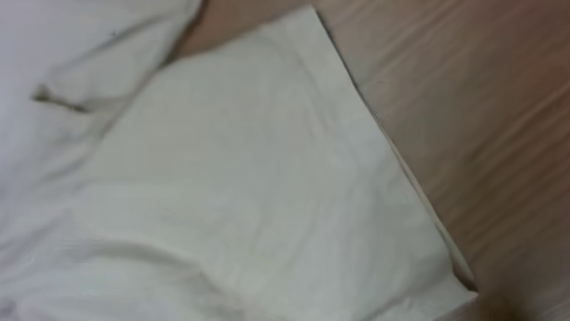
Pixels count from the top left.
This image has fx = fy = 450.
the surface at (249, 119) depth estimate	35.9 cm.
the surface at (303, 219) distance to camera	35.5 cm.
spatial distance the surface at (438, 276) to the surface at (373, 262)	4.9 cm.
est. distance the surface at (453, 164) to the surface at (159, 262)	25.7 cm.
